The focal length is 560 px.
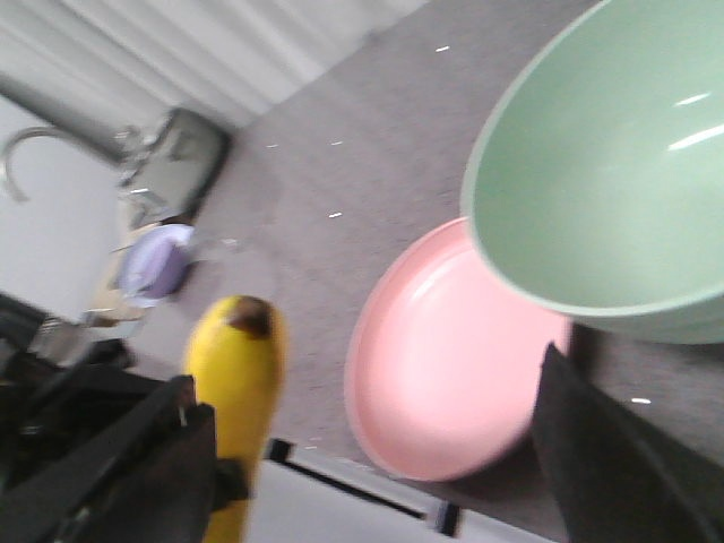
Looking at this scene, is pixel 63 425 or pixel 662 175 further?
pixel 662 175

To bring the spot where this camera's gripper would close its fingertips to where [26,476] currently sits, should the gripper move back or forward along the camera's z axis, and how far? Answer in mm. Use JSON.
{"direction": "forward", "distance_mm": 124}

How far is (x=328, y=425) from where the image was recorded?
46.5cm

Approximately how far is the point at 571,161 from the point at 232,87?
915 millimetres

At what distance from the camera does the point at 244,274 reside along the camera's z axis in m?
0.785

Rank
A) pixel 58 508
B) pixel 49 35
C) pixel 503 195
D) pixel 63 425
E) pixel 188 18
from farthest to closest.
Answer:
pixel 49 35, pixel 188 18, pixel 503 195, pixel 63 425, pixel 58 508

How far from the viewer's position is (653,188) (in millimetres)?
327

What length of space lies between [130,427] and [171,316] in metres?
0.915

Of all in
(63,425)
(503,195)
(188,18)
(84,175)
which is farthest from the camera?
(84,175)

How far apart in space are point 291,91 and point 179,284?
42.1 cm

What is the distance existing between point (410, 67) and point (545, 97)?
1.354ft

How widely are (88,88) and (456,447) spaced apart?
4.220ft

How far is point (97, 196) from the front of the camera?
5.356ft

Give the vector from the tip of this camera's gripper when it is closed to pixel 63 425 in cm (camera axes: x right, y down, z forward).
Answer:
(-14.0, 4.6, 14.4)

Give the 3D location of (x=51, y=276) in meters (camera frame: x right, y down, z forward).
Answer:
(-0.903, 0.053, 1.654)

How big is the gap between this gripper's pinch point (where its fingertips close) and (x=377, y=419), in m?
0.303

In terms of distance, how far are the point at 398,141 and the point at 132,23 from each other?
2.270 ft

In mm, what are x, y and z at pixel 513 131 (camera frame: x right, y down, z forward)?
(92, -76, 334)

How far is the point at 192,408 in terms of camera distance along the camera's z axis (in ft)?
0.345

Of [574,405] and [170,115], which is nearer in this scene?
[574,405]

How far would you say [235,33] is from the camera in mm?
985

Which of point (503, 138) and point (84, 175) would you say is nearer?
point (503, 138)

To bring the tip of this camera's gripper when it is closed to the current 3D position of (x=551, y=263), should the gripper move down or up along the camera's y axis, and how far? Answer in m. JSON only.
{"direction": "up", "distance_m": 0.029}

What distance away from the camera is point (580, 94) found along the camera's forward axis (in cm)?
33.5

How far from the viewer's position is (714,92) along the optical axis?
1.020 feet

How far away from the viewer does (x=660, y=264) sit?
300mm

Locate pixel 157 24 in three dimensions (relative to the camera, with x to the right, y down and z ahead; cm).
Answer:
(-36.6, -42.7, 102.6)
